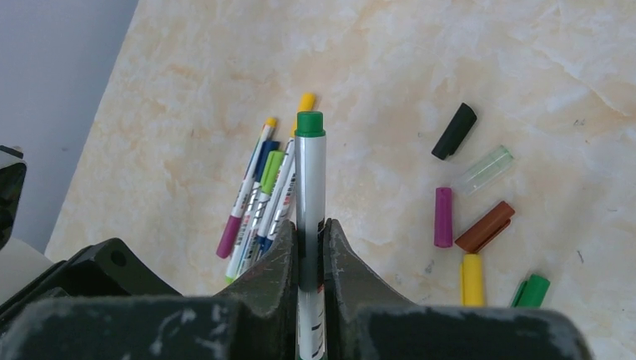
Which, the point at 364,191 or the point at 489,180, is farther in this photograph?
the point at 364,191

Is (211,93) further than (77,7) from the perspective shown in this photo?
No

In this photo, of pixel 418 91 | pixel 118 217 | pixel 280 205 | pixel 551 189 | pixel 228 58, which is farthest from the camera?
pixel 118 217

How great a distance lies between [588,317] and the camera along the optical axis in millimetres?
207

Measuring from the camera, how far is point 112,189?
1.546ft

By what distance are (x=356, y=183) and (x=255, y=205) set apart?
0.10m

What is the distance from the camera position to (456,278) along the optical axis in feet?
0.81

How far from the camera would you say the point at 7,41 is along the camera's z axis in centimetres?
45.6

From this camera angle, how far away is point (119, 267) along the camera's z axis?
155 millimetres

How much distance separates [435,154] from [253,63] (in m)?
0.22

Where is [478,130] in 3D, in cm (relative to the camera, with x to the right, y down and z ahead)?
(11.4, -3.5, 25.2)

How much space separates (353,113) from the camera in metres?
0.30

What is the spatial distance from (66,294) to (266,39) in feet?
0.98

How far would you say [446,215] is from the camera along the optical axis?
246mm

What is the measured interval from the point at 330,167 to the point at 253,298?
24.0 centimetres

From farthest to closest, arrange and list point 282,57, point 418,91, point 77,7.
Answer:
point 77,7, point 282,57, point 418,91

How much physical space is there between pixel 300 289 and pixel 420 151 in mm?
213

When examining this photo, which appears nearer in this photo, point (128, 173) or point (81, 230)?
point (128, 173)

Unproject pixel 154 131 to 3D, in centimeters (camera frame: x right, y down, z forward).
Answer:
(-19.9, -5.9, 44.2)

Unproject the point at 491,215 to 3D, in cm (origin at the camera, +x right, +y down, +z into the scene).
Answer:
(11.3, 2.3, 23.3)

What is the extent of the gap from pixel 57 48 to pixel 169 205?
0.30 metres

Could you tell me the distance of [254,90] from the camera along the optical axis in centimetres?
36.7

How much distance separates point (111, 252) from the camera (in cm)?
15.6
